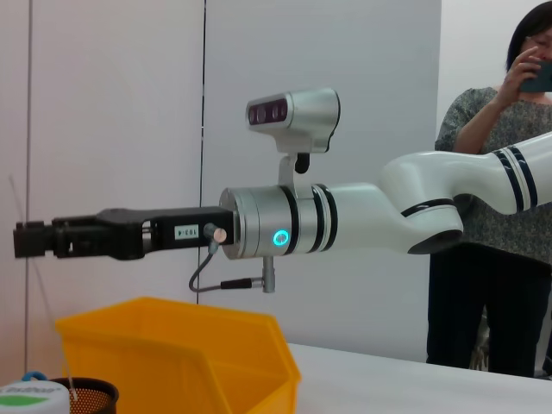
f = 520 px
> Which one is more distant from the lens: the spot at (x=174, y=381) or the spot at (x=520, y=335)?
the spot at (x=520, y=335)
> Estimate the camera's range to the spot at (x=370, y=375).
29.1 inches
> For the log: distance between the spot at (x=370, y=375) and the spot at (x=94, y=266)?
15.9 inches
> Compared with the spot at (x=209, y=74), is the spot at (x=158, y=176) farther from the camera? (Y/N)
N
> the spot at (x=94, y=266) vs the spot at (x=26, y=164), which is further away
the spot at (x=94, y=266)
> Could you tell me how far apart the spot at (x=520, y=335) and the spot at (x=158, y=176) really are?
34.6 inches
